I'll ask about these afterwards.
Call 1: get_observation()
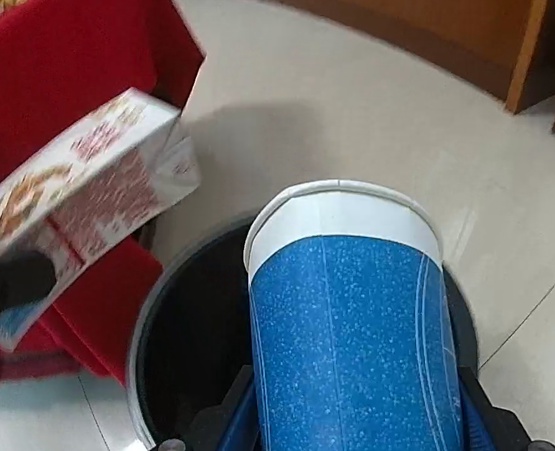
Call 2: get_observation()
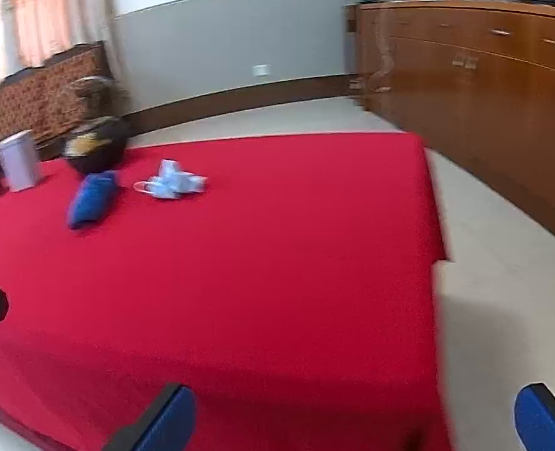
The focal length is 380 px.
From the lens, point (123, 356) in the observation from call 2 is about 28.4 centimetres away.
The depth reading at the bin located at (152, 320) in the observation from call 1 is 27.3 centimetres.
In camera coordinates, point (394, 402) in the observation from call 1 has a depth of 7.4 centimetres.
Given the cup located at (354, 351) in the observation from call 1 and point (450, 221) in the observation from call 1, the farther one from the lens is point (450, 221) in the observation from call 1.
